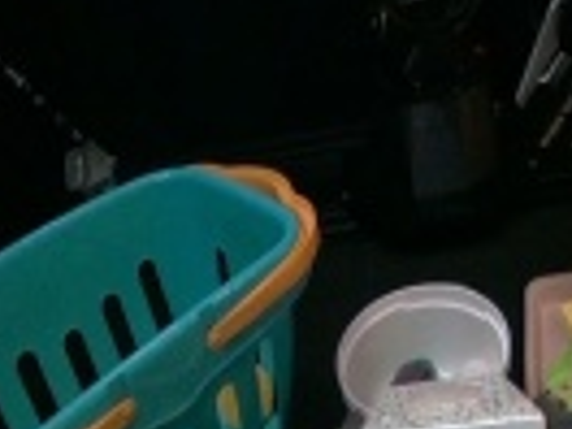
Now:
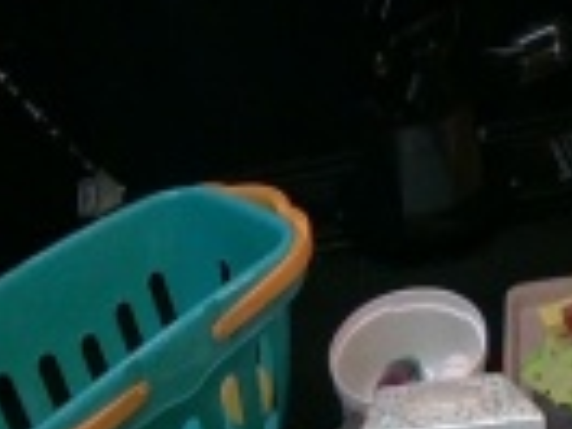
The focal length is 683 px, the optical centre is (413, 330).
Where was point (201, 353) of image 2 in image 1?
[196, 361]
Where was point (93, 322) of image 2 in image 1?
[79, 317]
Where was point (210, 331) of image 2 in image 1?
[205, 339]
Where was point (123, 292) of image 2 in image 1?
[112, 283]
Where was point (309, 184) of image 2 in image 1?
[314, 157]
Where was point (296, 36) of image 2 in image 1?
[299, 1]
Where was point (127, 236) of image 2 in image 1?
[116, 221]
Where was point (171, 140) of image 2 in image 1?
[164, 111]
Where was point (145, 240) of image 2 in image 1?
[135, 226]
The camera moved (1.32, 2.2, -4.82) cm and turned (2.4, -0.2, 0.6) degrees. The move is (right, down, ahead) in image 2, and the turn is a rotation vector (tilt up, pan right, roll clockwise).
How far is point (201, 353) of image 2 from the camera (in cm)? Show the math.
In image 1: (196, 361)
Lens distortion: small, but non-square pixels can throw off triangulation
Depth ≈ 46.8 cm
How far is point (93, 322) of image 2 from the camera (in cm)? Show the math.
In image 1: (79, 317)
Lens distortion: small
Without the rotation = (79, 317) rotated by (-2.4, 0.2, -0.6) degrees = (82, 349)
Disparity in y = 349 - 322 = 27 px
Pixels from centre = 349 - 330 = 19 px
Depth = (focal length * move down - pixels from centre * move ahead) / disparity = (683 * 2.2 - 19 * (-4.82)) / 27 = (1502.6 - (-91.58)) / 27 = 1594.18 / 27 = 59.0 cm
